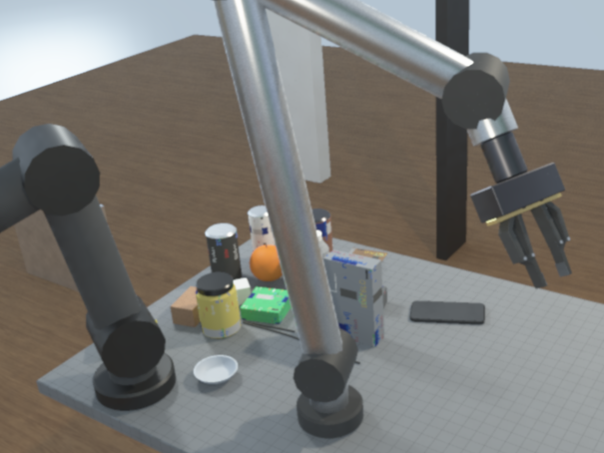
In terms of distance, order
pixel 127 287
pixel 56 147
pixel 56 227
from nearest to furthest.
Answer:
1. pixel 56 147
2. pixel 56 227
3. pixel 127 287

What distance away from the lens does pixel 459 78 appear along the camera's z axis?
1.035 metres

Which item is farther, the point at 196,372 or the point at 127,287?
the point at 196,372

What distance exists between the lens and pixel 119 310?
1293mm

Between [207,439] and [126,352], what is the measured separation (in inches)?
7.74

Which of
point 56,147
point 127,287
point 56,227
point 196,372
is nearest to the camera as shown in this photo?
point 56,147

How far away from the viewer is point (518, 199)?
1039mm

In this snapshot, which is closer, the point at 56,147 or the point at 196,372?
the point at 56,147

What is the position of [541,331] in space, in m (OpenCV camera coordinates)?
(0.445, 0.195, 1.460)

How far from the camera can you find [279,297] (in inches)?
62.60

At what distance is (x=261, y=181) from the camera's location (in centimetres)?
110.2

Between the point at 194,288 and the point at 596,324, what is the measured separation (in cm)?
78.8

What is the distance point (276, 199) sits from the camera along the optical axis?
3.607ft

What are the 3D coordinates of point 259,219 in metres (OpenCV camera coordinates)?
(-0.093, -0.016, 1.703)

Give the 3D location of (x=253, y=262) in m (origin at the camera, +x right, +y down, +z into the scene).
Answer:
(-0.104, 0.078, 1.678)

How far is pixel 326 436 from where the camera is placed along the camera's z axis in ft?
4.069

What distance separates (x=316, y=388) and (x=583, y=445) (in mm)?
411

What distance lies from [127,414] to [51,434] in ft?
4.269

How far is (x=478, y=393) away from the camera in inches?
51.80

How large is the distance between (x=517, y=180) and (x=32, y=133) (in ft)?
2.354

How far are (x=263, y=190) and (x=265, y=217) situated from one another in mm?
597

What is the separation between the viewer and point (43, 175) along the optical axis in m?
1.137
